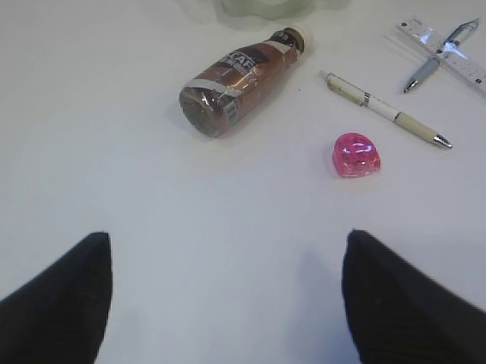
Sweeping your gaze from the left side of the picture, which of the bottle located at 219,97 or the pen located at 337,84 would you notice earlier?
the bottle
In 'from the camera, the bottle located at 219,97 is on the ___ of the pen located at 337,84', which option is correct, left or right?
left
